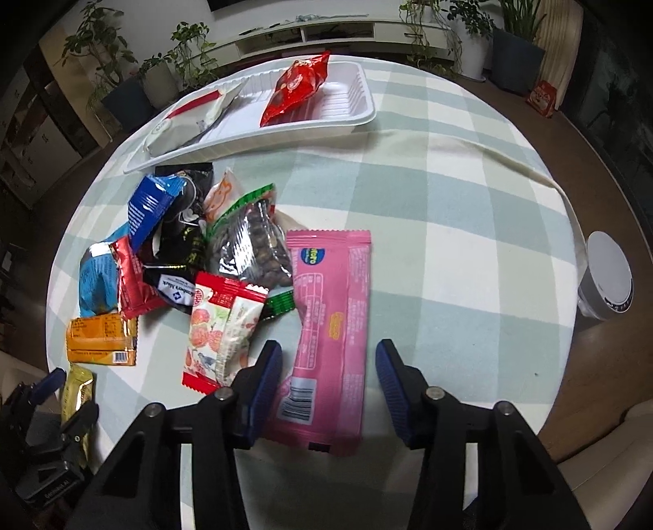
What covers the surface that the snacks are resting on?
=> A checked tablecloth
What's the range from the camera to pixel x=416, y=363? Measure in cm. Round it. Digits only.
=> 12
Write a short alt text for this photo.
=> A pile of colourful snack packets lies beside a white tray on a round table, with black gripper fingers in the foreground.
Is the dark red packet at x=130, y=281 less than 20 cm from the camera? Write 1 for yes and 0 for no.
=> 1
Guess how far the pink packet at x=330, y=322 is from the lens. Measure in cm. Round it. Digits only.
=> 13
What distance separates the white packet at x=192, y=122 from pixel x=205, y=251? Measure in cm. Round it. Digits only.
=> 20
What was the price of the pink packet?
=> The photo doesn't show what the pink packet cost, so I can't tell.
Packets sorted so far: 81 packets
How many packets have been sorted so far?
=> 81 packets
